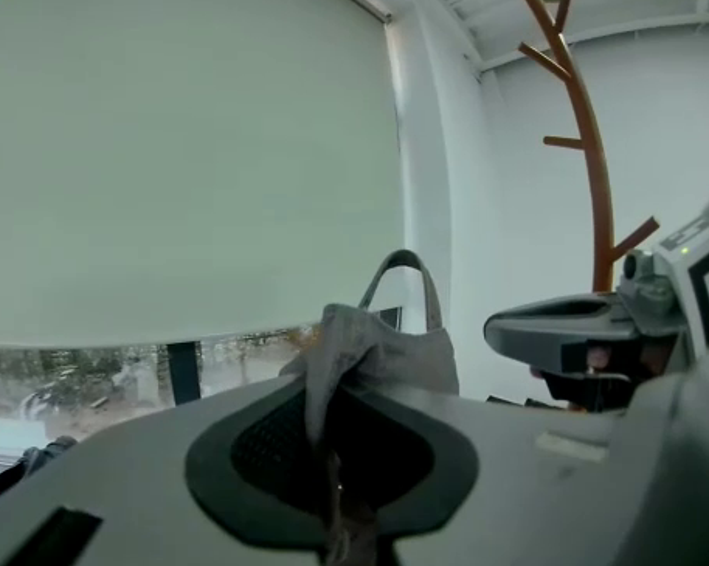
<question>Find the difference in distance from the camera, the surface at x=422, y=255 versus the surface at x=418, y=414.</question>
<answer>0.982 m</answer>
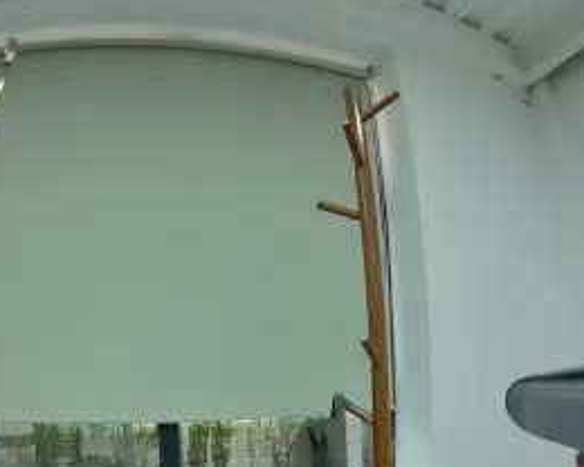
<question>Find the difference in distance from the camera, the surface at x=540, y=441 versus the coat stand at x=373, y=301.</question>
<answer>0.547 m</answer>
